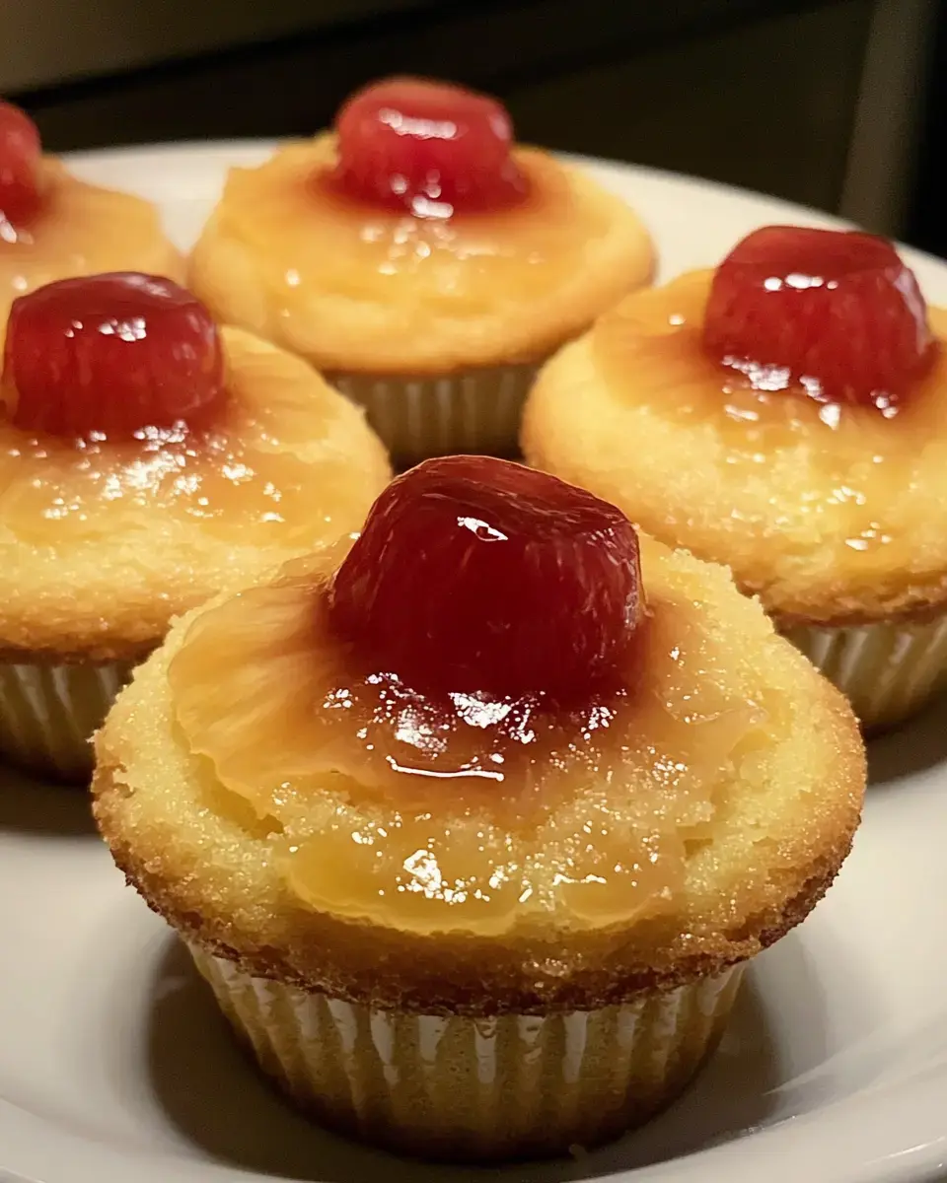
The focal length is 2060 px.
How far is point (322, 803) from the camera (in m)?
0.185
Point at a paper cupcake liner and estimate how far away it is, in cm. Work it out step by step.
Position in the image: (474, 1065)
Edge pixels: (256, 1055), (692, 1075)
Span in the image = sqrt((692 - 256)**2 + (1075 - 1055)**2) = 436 px
True span ~ 4.2 cm
Distance from the camera = focal length * true span / span in the image = 2060 * 4.2 / 436 = 19.8 cm
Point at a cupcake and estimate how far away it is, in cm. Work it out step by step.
Position in the image: (478, 811)
Edge pixels: (111, 841), (863, 782)
Span in the image = sqrt((863 - 111)**2 + (841 - 782)**2) = 754 px
True span ~ 7.0 cm
Distance from the camera = focal length * true span / span in the image = 2060 * 7.0 / 754 = 19.1 cm
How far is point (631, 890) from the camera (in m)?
0.181
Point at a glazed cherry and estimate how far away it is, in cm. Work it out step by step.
Position in the image: (490, 584)
Edge pixels: (338, 569), (641, 595)
Span in the image = sqrt((641 - 338)**2 + (595 - 569)**2) = 304 px
True span ~ 2.8 cm
Distance from the camera = focal length * true span / span in the image = 2060 * 2.8 / 304 = 19.0 cm
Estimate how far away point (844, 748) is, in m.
0.202
